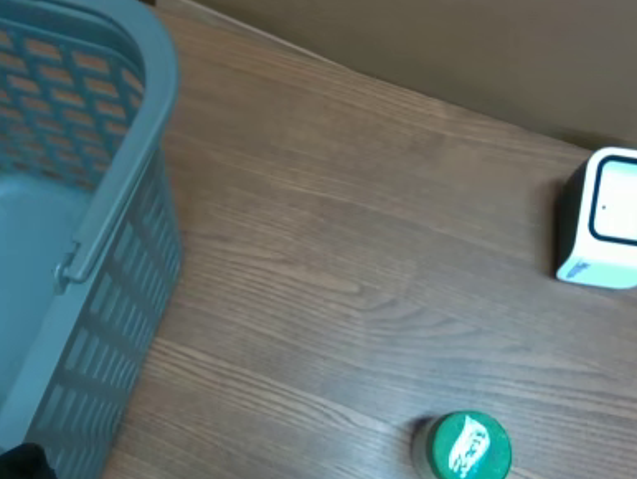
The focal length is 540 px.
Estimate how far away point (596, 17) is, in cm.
48.3
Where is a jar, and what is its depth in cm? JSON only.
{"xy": [461, 445], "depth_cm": 43.5}
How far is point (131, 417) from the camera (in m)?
0.510
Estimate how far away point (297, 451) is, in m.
0.508
